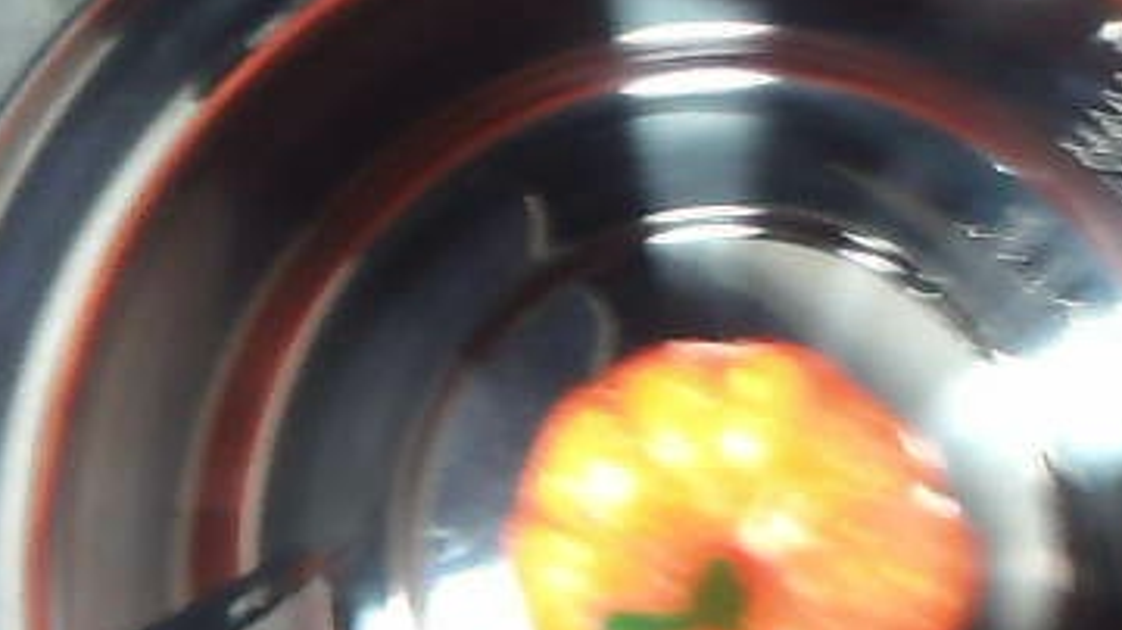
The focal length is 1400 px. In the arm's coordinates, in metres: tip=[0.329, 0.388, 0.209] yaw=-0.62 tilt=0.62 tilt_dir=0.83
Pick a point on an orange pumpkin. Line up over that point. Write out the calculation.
Orange pumpkin: pixel (743, 569)
Going straight down, the gripper lands at: (698, 613)
Error right in the image ≈ 0.006 m
Error up in the image ≈ 0.007 m
Image right, in the arm's axes = (cos(yaw), sin(yaw)) = (cos(-0.62), sin(-0.62)) = (0.814, -0.581)
Image up, in the arm's axes = (-sin(yaw), cos(yaw)) = (0.581, 0.814)
Move = error right × image right + error up × image up = 0.006 × (0.814, -0.581) + 0.007 × (0.581, 0.814) = (0.009, 0.002) m
New position = tip + move = (0.329, 0.388) + (0.009, 0.002) = (0.338, 0.390) m
Length of the move = √(0.009² + 0.002²) = 0.009 m
Lined up before the move (within 0.02 m)? 0.009 < 0.02, so yes
